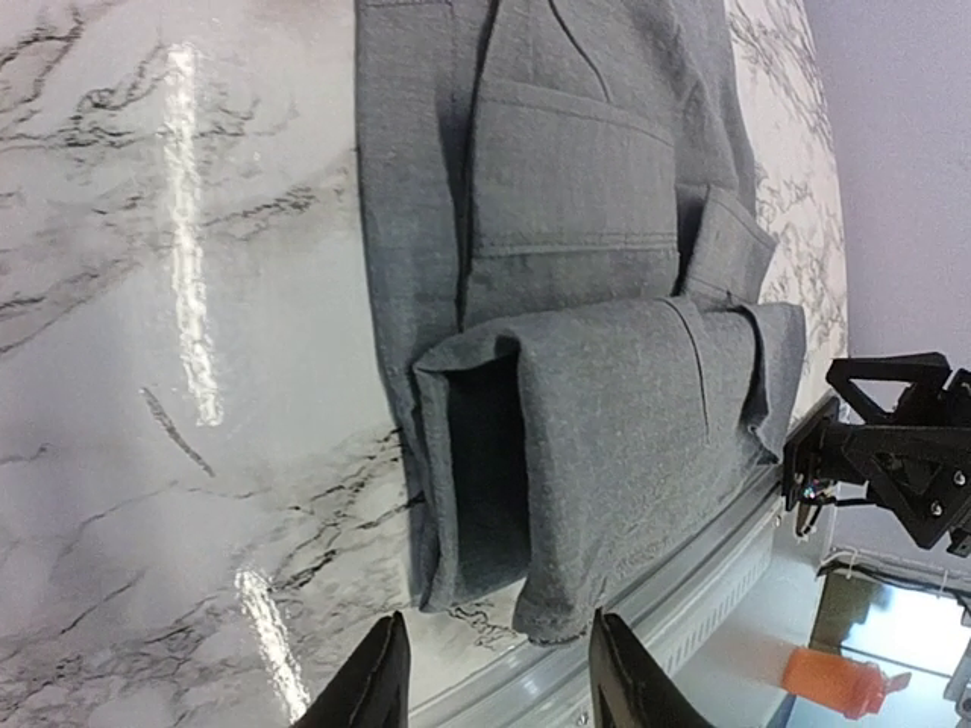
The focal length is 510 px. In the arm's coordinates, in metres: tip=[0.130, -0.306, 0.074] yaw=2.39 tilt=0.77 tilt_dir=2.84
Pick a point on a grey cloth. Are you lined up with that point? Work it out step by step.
Grey cloth: at (557, 170)
Going straight down, the gripper lands at: (352, 535)
Error right in the image ≈ 0.063 m
Error up in the image ≈ 0.108 m
Image right, in the arm's axes = (cos(yaw), sin(yaw)) = (cos(2.39), sin(2.39)) = (-0.731, 0.683)
Image up, in the arm's axes = (-sin(yaw), cos(yaw)) = (-0.683, -0.731)
Move = error right × image right + error up × image up = 0.063 × (-0.731, 0.683) + 0.108 × (-0.683, -0.731) = (-0.120, -0.036) m
Goal = tip + move = (0.130, -0.306) + (-0.120, -0.036) = (0.010, -0.342) m
Length of the move = √((-0.120)² + (-0.036)²) = 0.125 m
Lined up (within 0.02 m)? 0.125 ≥ 0.02, so no
